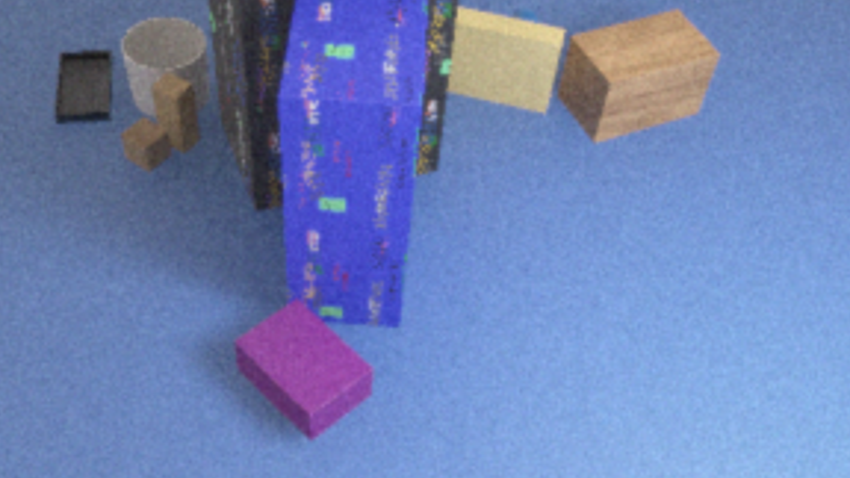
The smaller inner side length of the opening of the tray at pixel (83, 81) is 38 mm.
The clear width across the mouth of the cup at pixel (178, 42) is 60 mm.
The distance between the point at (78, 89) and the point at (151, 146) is 111 mm.
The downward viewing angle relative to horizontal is 49°.
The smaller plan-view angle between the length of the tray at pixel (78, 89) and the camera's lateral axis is 81°.
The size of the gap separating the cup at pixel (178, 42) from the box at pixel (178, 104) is 9 mm.
